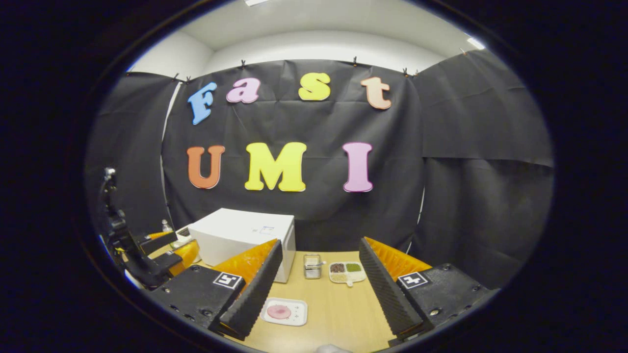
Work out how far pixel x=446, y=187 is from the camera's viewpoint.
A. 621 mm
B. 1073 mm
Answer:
A. 621 mm
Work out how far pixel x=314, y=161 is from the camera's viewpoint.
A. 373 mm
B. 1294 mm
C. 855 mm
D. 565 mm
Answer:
C. 855 mm
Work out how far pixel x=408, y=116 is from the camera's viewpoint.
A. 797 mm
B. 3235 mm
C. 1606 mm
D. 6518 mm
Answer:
A. 797 mm
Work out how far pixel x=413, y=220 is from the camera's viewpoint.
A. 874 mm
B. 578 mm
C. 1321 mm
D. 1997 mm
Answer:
A. 874 mm
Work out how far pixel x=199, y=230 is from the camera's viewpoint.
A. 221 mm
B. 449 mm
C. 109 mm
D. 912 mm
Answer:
B. 449 mm
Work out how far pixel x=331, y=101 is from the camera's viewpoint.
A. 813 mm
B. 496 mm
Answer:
A. 813 mm
